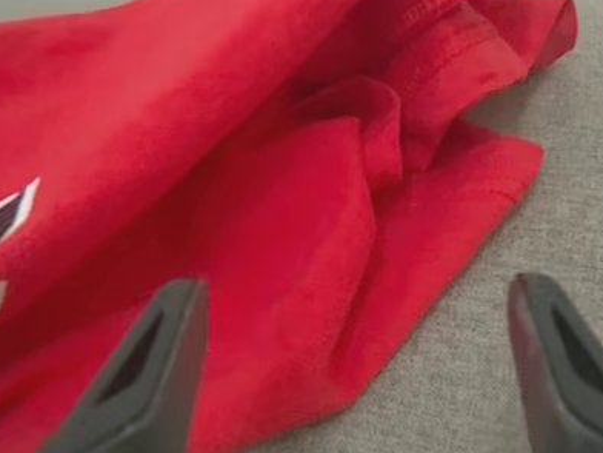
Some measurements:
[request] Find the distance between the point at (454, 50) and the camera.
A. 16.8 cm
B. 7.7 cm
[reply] A
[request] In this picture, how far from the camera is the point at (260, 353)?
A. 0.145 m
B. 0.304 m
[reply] A
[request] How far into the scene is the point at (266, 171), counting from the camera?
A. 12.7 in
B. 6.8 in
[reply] B
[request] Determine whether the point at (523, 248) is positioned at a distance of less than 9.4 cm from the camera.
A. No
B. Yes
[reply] A
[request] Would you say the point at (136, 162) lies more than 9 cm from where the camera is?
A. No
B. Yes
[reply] B
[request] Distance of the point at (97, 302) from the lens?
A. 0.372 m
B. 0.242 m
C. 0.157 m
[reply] C
